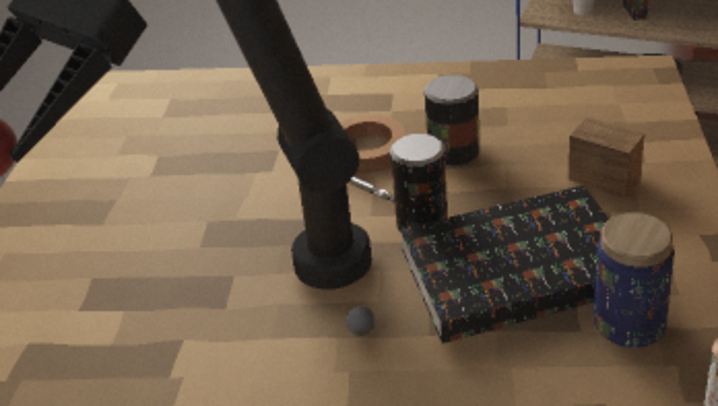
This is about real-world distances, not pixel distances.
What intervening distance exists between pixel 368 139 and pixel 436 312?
0.408 metres

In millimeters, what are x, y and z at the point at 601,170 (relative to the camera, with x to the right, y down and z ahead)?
(318, -42, 1227)

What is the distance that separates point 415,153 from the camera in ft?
3.749

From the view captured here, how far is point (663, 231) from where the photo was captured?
972 mm

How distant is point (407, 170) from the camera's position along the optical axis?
113.7cm

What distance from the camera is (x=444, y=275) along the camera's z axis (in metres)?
1.101

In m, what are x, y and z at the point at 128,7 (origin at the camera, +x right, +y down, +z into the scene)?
(-0.226, -0.194, 0.953)

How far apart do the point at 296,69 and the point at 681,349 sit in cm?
51.0

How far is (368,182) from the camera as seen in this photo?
1.313 metres

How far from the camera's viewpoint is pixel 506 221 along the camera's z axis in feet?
3.823

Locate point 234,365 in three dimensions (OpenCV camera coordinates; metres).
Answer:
(-0.131, 0.173, 1.072)

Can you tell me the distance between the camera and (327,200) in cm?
109.2

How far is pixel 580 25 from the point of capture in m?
2.463

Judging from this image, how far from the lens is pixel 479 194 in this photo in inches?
49.84
